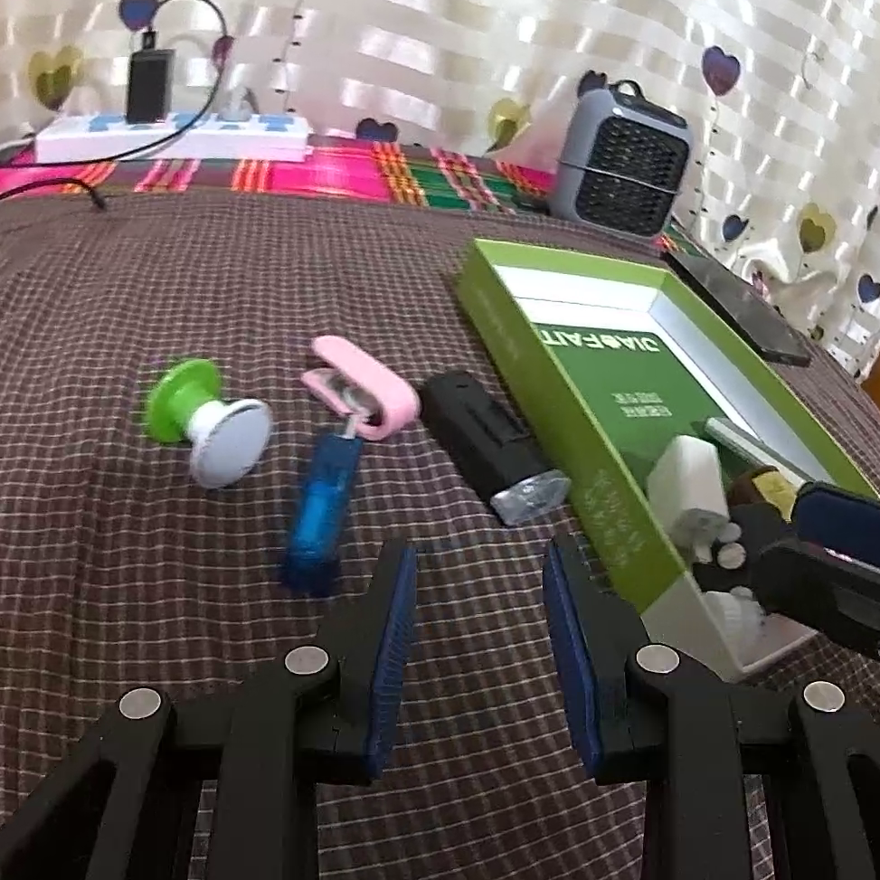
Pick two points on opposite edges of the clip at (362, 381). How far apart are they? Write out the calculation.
Actual size ≈ 2.6 cm
Endpoints: (338, 414), (378, 361)
Size in pixels = sqrt((378 - 338)^2 + (414 - 361)^2) = 66 px
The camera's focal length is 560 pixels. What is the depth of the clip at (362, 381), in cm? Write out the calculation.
Depth = focal length * actual size / size in pixels = 560 * 2.6 / 66 = 22.1 cm
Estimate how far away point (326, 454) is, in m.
0.176
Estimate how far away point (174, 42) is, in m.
0.405
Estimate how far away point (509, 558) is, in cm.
18.8
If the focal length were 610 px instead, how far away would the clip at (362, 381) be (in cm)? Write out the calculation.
Depth = focal length * actual size / size in pixels = 610 * 2.6 / 66 = 24.0 cm
